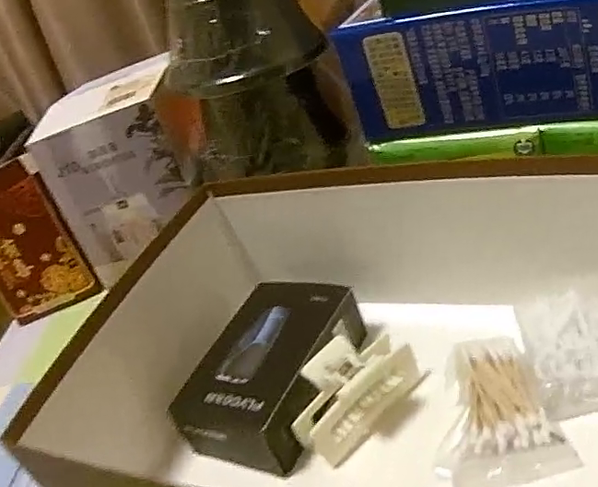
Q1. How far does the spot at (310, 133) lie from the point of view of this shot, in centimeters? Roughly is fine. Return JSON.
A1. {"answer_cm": 54}

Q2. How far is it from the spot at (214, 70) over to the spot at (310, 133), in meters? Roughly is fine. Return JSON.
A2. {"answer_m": 0.10}

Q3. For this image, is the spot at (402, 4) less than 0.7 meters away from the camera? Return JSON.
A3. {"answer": true}

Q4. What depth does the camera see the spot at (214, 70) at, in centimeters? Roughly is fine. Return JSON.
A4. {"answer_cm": 48}

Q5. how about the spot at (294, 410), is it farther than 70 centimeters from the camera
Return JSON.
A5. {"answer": false}

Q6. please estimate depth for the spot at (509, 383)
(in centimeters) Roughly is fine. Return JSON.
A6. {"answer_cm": 38}

